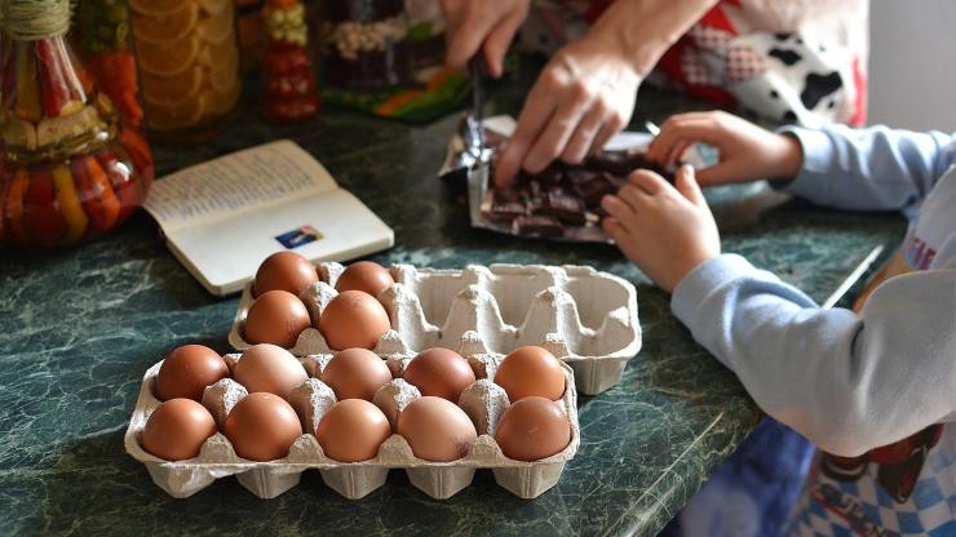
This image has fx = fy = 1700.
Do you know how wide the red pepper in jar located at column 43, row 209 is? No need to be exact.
Approx. 1 in
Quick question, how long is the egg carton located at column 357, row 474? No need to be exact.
Approx. 10 in
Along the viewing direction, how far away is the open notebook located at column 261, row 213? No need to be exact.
Approx. 47 in
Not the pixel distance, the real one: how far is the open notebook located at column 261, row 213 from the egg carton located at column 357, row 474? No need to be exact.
Approx. 13 in
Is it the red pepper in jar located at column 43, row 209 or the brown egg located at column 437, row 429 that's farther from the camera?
The red pepper in jar
